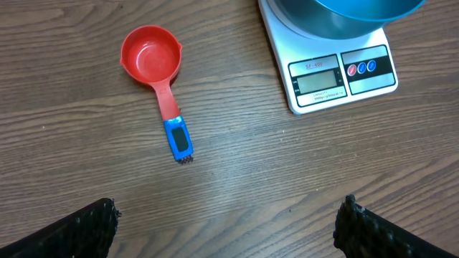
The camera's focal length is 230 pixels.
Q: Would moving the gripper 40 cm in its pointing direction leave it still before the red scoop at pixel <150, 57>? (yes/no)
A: no
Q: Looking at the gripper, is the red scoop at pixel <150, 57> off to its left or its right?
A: left
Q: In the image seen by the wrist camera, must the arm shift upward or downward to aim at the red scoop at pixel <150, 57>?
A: up
